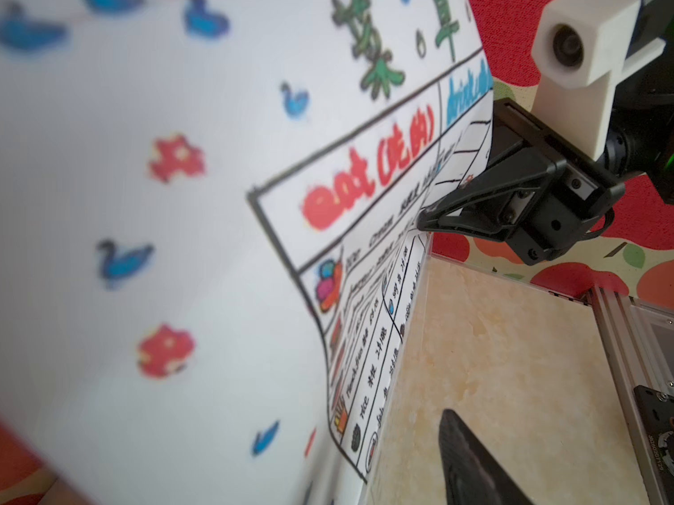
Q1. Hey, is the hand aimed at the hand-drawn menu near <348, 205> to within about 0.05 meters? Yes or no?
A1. no

